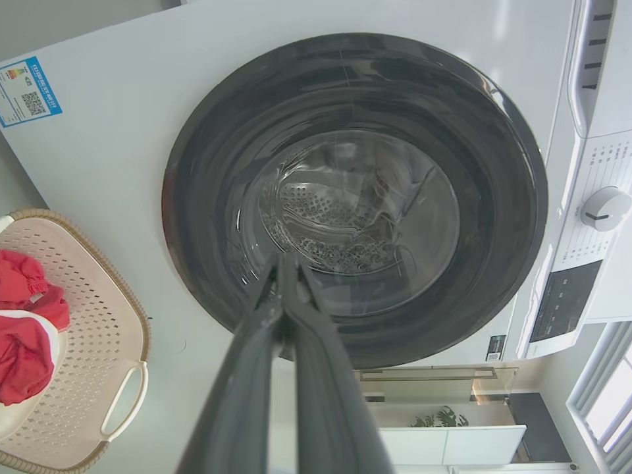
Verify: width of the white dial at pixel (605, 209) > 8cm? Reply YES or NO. NO.
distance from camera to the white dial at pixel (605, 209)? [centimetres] That's 39cm.
